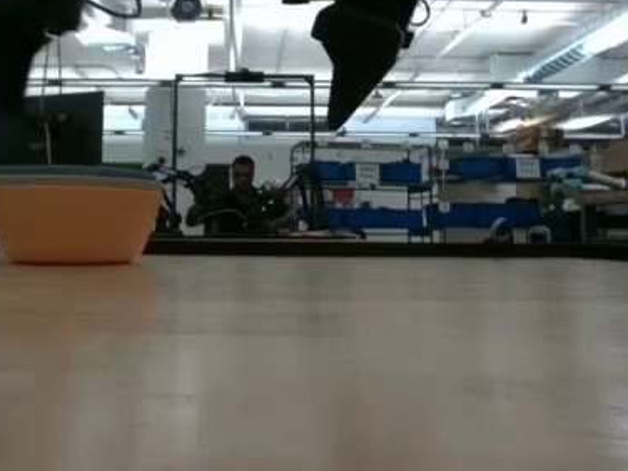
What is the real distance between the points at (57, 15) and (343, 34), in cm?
23.8
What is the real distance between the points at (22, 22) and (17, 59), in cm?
3.7
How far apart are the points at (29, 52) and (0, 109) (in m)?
0.065
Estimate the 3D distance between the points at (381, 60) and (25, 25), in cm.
30.8
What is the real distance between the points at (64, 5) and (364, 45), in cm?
25.3
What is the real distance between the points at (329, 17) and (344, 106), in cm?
10.1
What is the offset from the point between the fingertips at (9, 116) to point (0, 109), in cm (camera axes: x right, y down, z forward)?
-1.0, -0.7, 0.5
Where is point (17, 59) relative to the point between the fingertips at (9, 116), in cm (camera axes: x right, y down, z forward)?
1.6, -4.9, -2.0
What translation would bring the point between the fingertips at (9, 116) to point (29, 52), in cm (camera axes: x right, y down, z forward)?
2.6, -5.6, -1.8
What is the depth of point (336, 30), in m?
0.372
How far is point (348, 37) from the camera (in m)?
0.371
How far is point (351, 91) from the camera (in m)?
0.446
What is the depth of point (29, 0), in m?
0.431
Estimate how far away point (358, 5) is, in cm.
42.7
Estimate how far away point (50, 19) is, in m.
0.446
